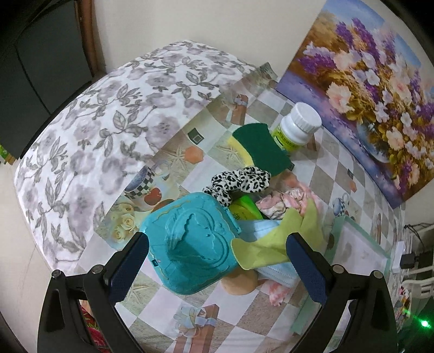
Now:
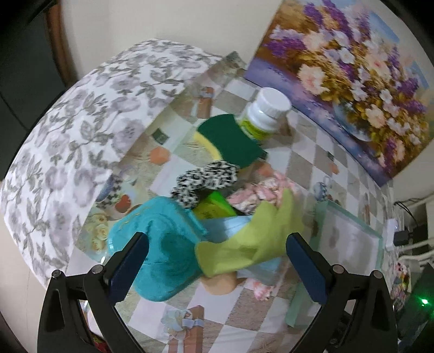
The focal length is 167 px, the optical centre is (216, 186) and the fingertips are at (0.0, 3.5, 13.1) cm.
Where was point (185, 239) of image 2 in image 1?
[221, 235]
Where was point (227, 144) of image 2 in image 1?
[259, 151]
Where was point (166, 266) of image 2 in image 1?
[200, 260]
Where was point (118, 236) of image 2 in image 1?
[154, 226]
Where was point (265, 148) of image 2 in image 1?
[292, 160]
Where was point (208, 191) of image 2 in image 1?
[240, 194]
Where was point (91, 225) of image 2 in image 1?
[116, 213]
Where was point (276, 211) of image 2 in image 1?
[300, 219]
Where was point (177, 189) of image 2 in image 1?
[210, 188]
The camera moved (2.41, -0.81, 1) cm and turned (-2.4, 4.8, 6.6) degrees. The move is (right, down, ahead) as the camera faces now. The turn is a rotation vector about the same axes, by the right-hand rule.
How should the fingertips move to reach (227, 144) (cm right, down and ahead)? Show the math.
Match in image 1: (259, 151)
Lens distortion: too large to triangulate
Depth by eye ≈ 24.9 cm
Right of the camera ≈ 1.7 cm
Down from the camera ≈ -6.5 cm
From the fingertips = (right, down, depth) - fingertips = (1.7, -6.5, 24.9) - (0.0, 3.5, 13.1) = (1.7, -10.0, 11.8) cm
Would closing now pinch that exact spot? no
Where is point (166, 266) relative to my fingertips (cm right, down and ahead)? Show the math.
Match in image 1: (200, 260)
Lens distortion: too large to triangulate
Depth by eye ≈ 12.3 cm
Right of the camera ≈ -4.1 cm
Down from the camera ≈ 6.7 cm
From the fingertips = (right, down, depth) - fingertips = (-4.1, 6.7, 12.3) - (0.0, 3.5, 13.1) = (-4.1, 3.2, -0.8) cm
Would closing now pinch that exact spot? no
